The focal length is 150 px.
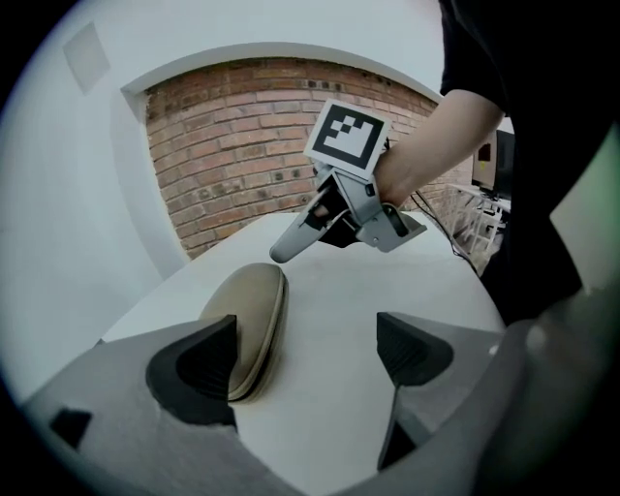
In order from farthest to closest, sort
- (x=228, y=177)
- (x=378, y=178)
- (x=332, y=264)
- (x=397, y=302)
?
(x=228, y=177) > (x=332, y=264) > (x=397, y=302) > (x=378, y=178)

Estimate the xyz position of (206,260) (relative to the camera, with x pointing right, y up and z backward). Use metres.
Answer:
(-0.260, -0.034, -0.323)

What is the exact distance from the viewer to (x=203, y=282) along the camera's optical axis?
0.244 meters

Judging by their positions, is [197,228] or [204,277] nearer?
[204,277]

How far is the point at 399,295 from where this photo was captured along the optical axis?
17.2cm

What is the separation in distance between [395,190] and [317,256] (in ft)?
0.596

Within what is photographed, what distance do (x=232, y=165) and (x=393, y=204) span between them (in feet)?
1.988

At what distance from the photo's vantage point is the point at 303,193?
0.653 metres

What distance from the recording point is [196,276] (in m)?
0.263

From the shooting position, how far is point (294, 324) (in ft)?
0.523

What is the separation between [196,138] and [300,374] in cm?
75.5

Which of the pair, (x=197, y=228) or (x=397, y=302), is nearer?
(x=397, y=302)

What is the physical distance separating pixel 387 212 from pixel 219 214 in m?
0.633

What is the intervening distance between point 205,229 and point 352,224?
24.94 inches

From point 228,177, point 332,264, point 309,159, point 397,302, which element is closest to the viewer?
point 397,302

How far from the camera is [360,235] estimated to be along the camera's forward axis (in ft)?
0.519

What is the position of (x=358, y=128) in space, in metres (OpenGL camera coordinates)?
(0.043, 0.104, -0.104)

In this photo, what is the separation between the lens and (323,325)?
0.154m

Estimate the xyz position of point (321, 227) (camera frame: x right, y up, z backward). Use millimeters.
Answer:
(11, 20, -150)

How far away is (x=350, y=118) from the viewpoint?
0.103 m

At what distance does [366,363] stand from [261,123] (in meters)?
0.751

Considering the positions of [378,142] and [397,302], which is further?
[397,302]

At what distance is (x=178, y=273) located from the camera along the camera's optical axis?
28.1cm
